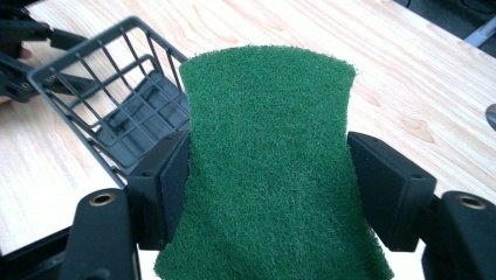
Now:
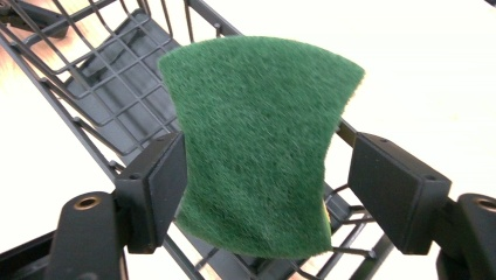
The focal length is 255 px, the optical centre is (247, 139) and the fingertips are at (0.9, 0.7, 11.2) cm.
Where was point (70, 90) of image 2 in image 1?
[102, 139]
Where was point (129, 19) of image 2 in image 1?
[146, 78]
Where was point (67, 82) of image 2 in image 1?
[97, 131]
